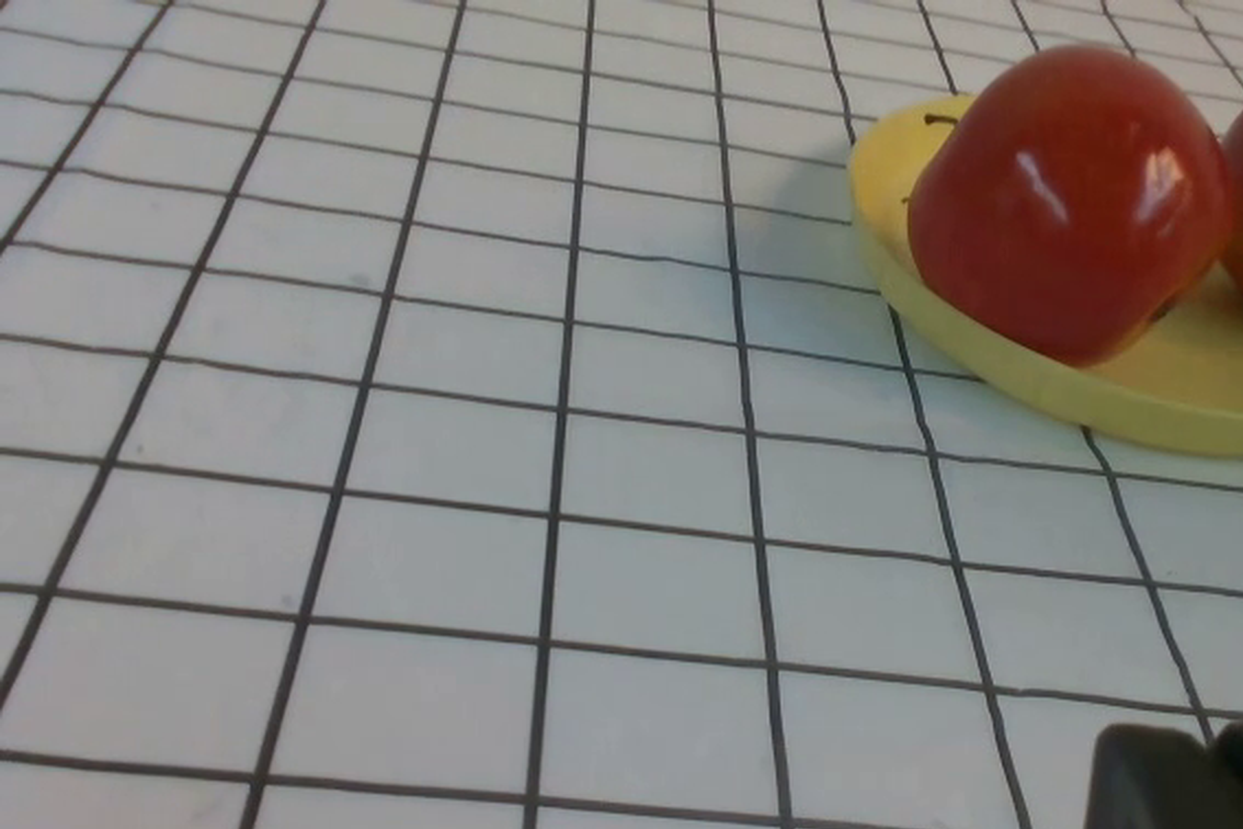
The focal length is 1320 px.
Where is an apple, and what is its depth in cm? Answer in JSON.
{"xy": [1068, 207], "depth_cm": 33.0}
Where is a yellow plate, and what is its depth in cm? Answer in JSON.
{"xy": [1224, 382], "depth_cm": 38.9}
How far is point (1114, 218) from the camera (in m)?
0.328
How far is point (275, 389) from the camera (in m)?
0.316
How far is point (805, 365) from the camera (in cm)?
36.3
